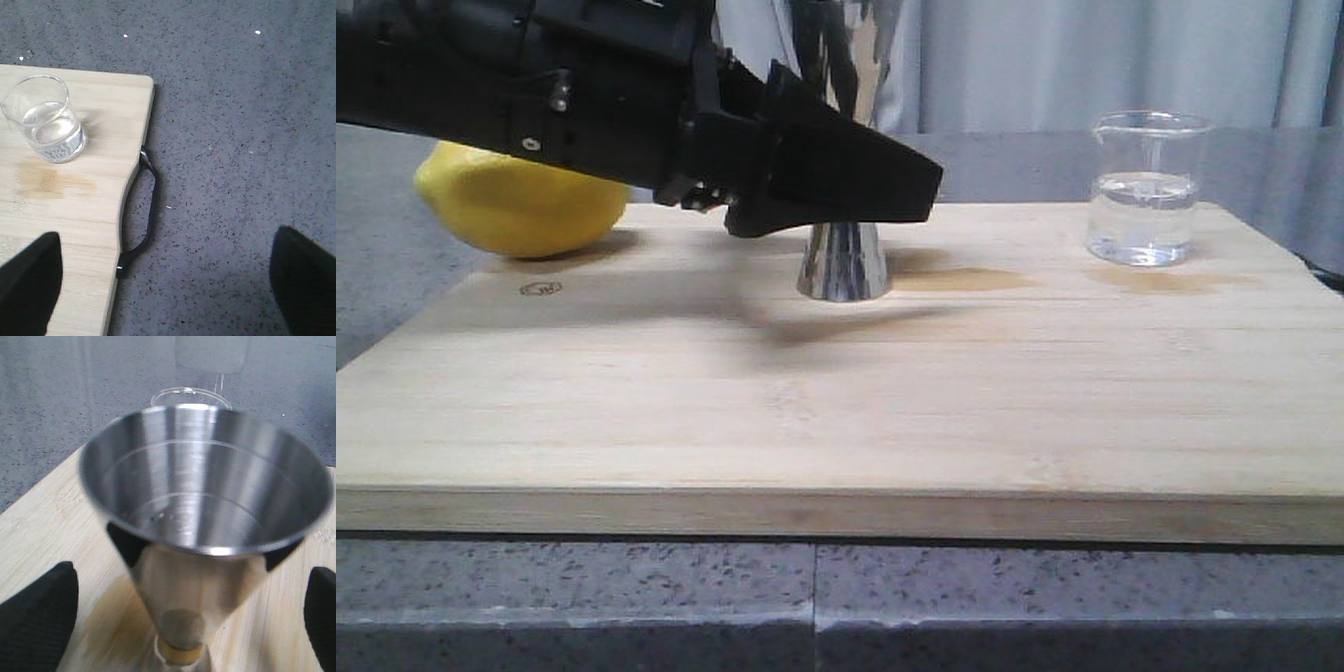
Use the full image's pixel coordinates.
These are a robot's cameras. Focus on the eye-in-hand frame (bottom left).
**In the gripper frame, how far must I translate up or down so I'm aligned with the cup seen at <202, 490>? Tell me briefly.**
Target offset 1.4 inches up.

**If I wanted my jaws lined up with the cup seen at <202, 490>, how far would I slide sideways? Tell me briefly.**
Maybe 0.1 inches to the right.

